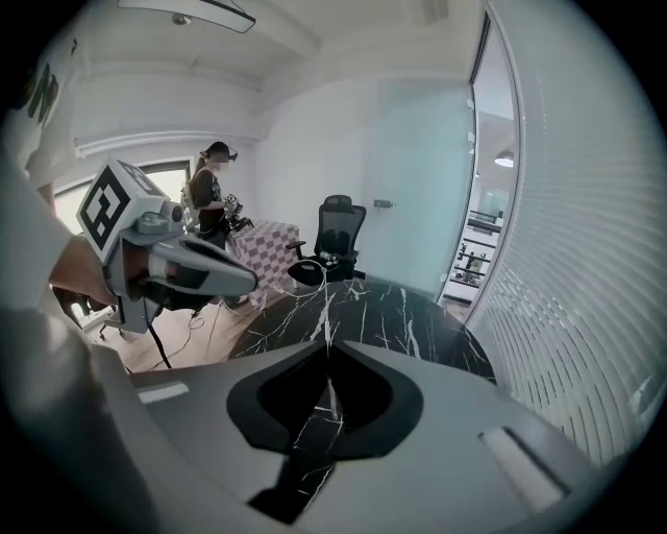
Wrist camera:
Along the camera's viewing axis, the person at (214,193) is 1.12 meters out.
The distance from the camera to the spot at (444,197) is 1.25 meters.
Between the spot at (365,231) and the spot at (228,276), the lens is nearest to the spot at (228,276).
In camera coordinates, the spot at (228,170) has a depth of 2.13 meters.
Out of the spot at (311,160) and the spot at (453,323), the one further from the camera is the spot at (311,160).
